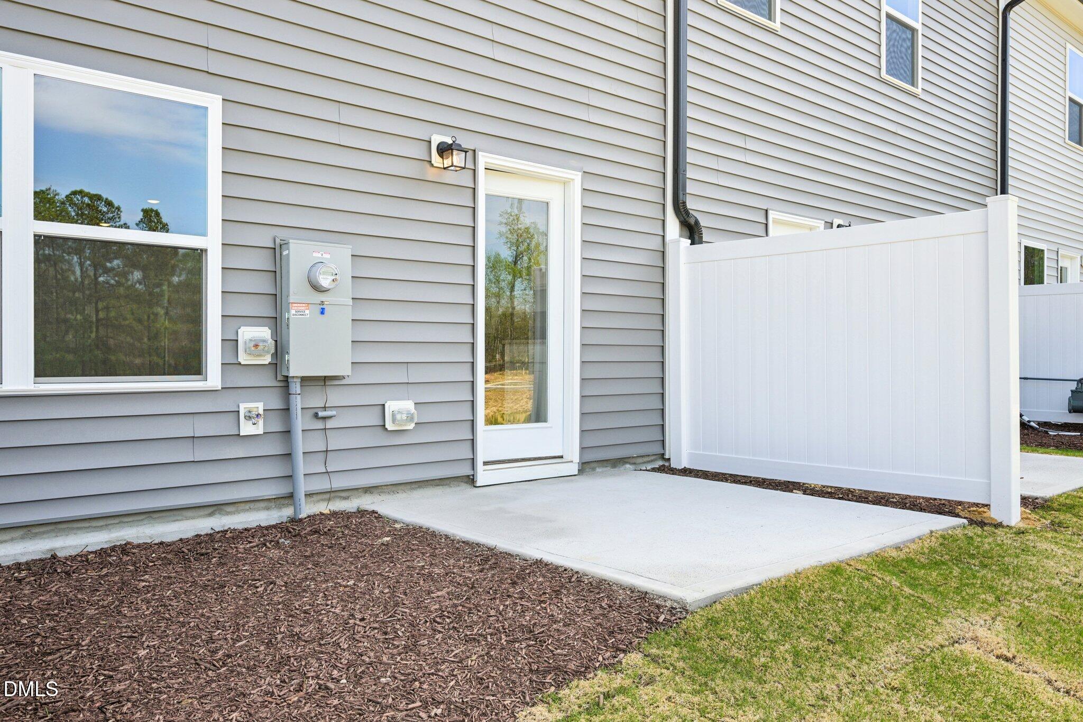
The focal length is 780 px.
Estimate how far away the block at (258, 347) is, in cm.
430.2
